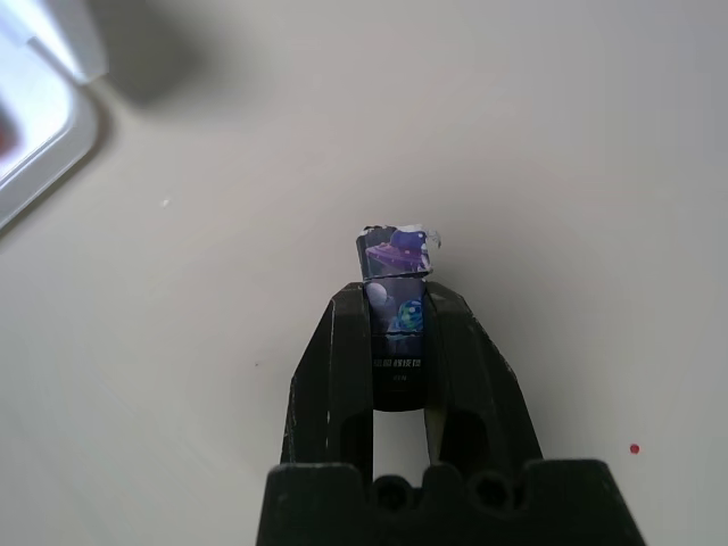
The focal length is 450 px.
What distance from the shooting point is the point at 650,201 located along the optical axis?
7.76 inches

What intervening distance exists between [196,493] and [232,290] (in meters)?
0.08

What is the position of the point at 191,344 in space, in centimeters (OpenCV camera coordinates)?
(-6.2, 2.7, 16.9)

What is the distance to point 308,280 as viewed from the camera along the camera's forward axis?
0.18 meters

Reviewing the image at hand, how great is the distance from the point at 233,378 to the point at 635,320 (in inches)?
6.71

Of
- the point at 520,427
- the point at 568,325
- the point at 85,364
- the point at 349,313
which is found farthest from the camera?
the point at 568,325

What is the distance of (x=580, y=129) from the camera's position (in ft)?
0.64

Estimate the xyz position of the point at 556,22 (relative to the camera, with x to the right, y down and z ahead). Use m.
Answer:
(0.088, -0.111, 0.196)

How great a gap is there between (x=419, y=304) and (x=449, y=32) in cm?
13.7

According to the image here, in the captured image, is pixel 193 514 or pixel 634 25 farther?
pixel 634 25

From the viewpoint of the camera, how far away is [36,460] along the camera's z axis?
158 millimetres

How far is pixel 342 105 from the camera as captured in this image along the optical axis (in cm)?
18.3

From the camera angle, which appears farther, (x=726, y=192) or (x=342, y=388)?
(x=726, y=192)

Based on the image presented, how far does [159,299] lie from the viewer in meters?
0.17

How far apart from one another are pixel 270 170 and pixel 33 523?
152 millimetres

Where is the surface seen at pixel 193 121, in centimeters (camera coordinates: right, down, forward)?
(-6.4, -6.0, 17.5)

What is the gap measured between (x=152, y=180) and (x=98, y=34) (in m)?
0.06

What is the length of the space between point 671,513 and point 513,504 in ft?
0.60

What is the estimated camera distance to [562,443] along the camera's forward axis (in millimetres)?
187

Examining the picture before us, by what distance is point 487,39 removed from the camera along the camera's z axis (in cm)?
19.2

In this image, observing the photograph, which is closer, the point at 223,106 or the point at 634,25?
the point at 223,106

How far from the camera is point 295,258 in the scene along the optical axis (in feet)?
0.58

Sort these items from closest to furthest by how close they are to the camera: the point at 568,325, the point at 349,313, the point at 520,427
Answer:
the point at 520,427
the point at 349,313
the point at 568,325
